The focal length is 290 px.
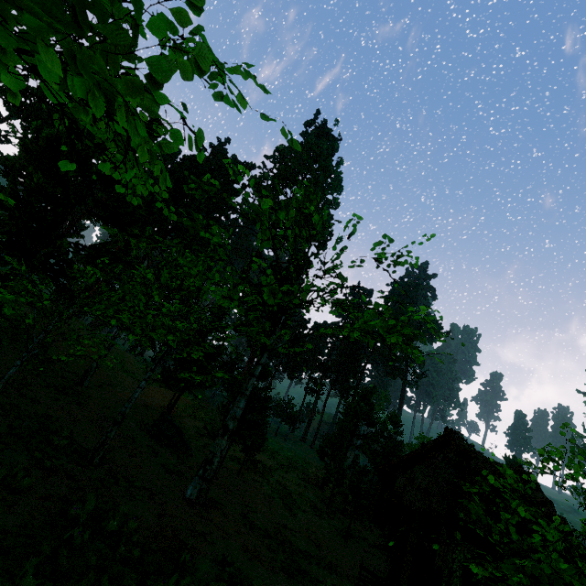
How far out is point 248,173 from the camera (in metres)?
10.3

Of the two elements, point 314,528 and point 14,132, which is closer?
point 14,132

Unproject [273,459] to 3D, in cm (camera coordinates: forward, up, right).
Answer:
(2875, -1631, -193)

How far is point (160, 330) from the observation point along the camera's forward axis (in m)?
9.16

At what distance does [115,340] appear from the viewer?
2045 centimetres

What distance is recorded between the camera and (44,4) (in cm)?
164

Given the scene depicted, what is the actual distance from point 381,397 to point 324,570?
5628cm

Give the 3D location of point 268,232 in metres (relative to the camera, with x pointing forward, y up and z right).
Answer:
(11.32, 2.35, -0.94)

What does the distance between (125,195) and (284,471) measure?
24.8 m

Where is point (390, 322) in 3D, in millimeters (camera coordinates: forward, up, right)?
(12078, -1227, 4020)

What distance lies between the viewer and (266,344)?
38.0 feet

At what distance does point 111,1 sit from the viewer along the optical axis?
4.97 feet

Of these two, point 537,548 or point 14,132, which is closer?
point 537,548

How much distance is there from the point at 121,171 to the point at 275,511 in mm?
17044

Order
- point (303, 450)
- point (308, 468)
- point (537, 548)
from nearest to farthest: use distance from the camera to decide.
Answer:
point (537, 548), point (308, 468), point (303, 450)

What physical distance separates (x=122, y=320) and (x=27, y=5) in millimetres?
8358

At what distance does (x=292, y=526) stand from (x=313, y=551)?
6.54ft

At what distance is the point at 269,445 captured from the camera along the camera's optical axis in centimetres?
3553

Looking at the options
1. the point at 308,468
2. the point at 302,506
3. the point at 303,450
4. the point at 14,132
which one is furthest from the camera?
the point at 303,450

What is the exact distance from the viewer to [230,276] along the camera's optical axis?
40.5 ft

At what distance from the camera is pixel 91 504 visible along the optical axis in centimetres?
674

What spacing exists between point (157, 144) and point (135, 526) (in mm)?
8357

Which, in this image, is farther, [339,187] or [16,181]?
[339,187]
